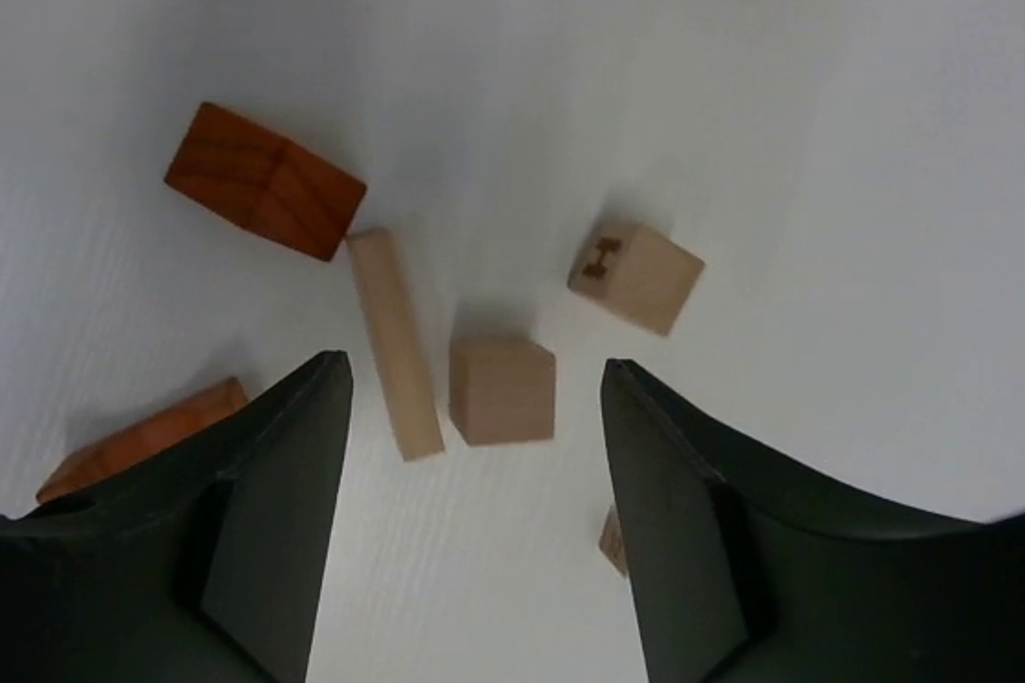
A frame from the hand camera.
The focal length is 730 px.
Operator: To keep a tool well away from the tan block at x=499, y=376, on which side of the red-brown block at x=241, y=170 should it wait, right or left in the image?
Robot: left
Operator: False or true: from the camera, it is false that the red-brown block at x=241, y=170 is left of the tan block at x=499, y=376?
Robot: false
